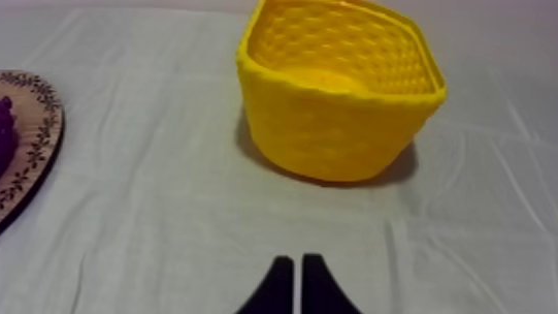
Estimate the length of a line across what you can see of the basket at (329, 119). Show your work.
Physical size: about 16.8 cm
Edges: (242, 90), (445, 90)
Size in pixels = 445 - 242 = 203 px
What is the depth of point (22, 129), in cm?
33.3
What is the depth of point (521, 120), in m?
0.531
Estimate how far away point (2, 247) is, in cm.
25.4
